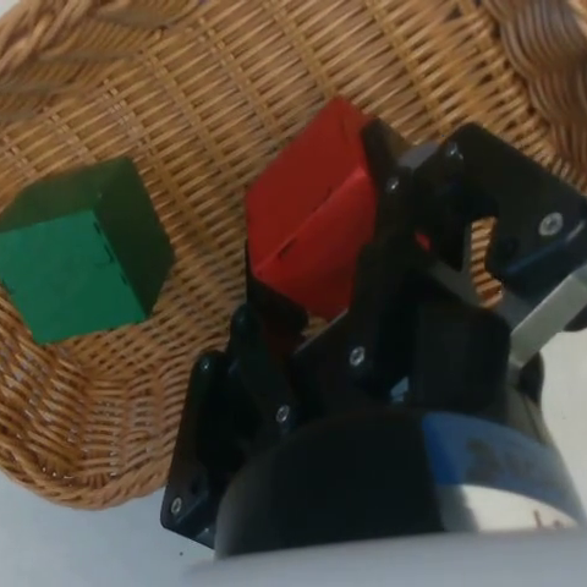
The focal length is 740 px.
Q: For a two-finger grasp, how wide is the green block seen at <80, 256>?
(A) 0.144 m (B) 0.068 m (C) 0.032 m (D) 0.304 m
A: B
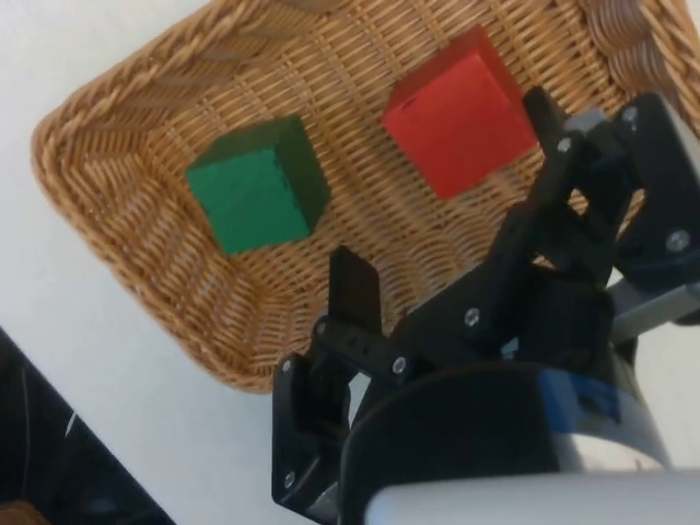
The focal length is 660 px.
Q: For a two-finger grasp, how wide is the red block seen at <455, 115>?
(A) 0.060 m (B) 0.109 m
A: A
